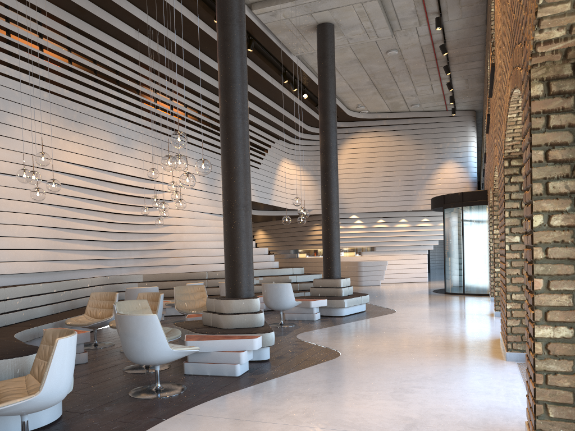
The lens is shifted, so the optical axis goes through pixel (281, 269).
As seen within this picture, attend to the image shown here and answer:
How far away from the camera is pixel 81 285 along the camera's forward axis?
9.20 meters

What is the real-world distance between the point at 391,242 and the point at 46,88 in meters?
14.0

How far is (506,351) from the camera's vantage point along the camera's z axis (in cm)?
550

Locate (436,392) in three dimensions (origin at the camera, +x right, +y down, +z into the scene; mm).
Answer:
(1348, 1076, 4309)

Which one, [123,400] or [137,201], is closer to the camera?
[123,400]

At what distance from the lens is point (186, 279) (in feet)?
36.8

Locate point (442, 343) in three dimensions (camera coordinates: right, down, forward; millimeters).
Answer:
(2134, 987, 6585)

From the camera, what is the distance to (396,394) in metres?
4.29

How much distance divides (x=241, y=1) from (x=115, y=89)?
13.9 feet

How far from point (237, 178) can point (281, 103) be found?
30.9 ft

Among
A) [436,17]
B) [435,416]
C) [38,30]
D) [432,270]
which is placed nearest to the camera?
[435,416]

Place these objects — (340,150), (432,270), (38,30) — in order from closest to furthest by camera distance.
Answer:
(38,30), (340,150), (432,270)

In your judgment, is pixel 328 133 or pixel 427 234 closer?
pixel 328 133

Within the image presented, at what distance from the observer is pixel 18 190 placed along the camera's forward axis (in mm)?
7298

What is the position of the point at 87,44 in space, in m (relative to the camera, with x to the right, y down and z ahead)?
(-3.44, -3.97, 8.76)

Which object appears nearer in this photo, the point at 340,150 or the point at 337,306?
the point at 337,306

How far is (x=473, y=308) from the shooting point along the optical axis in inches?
404

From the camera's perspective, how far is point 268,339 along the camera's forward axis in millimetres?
5718

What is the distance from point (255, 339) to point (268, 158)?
1169 centimetres

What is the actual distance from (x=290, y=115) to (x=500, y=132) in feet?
35.0

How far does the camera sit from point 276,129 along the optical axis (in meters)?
16.3

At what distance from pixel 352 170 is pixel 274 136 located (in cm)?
330

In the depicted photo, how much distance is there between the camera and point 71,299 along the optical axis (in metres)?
8.77
